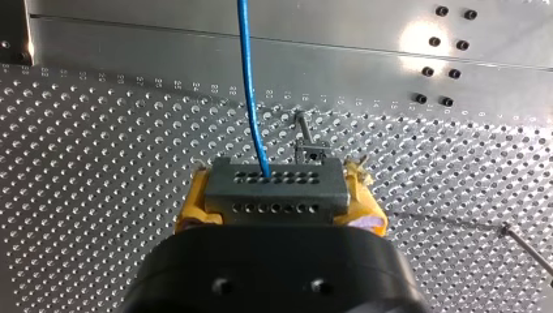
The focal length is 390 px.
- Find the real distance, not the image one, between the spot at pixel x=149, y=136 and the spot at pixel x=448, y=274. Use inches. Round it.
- Roughly 17 in.
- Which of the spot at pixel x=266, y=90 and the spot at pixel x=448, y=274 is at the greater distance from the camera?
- The spot at pixel x=448, y=274 is further.
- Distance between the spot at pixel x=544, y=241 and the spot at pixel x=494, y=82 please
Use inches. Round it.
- Just about 9 in.
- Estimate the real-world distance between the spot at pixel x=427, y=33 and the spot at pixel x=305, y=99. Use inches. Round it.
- Around 6 in, point to point.
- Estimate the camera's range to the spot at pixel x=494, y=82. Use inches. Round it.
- Around 17 in.
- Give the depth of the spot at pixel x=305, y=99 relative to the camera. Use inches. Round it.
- 17 in or so.
